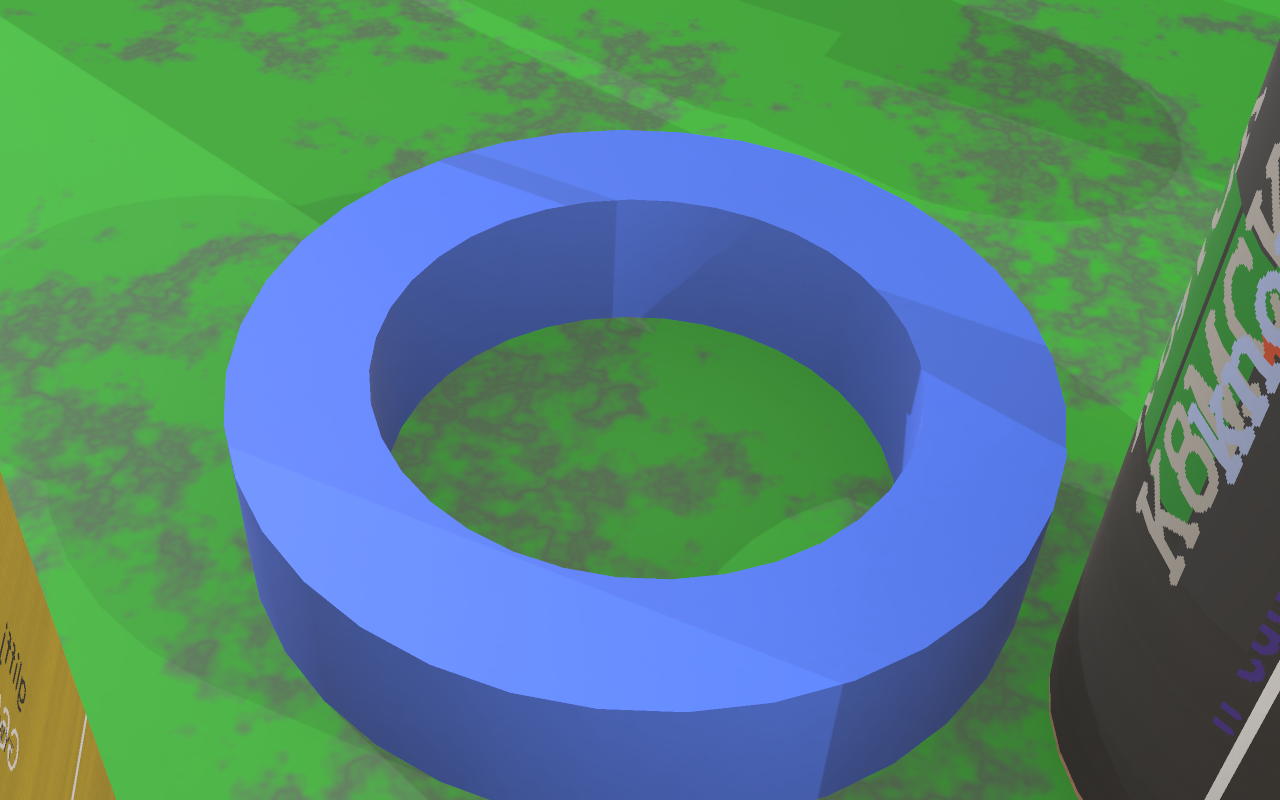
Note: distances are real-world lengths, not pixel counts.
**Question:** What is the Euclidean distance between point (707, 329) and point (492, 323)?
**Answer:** 3.6cm

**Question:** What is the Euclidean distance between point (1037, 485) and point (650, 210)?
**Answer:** 7.7cm

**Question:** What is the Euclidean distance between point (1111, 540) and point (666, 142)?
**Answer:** 10.7cm

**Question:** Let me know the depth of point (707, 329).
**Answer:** 25.6cm

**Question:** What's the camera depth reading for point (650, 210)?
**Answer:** 24.2cm

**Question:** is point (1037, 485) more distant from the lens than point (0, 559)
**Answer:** Yes

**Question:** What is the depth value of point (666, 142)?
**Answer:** 25.3cm

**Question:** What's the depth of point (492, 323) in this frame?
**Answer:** 24.7cm

